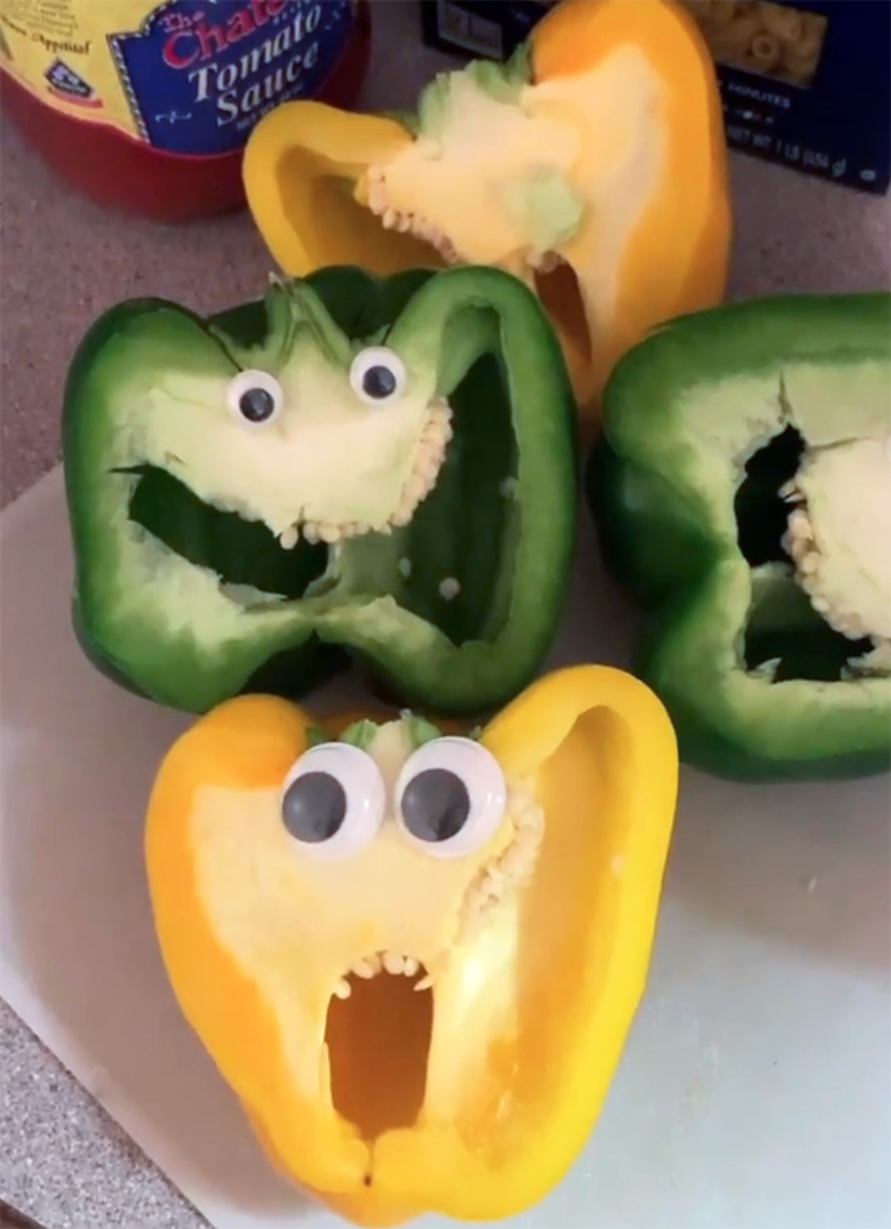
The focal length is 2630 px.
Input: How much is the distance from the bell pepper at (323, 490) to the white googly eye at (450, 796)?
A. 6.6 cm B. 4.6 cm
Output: A
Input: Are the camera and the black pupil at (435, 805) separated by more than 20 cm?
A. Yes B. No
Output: A
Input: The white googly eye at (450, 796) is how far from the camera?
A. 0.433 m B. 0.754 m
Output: A
